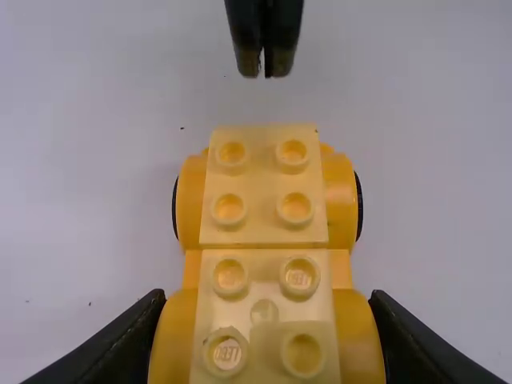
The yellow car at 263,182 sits 39 mm from the gripper's fingertips.
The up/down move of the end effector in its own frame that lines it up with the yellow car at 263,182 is 38 mm up.
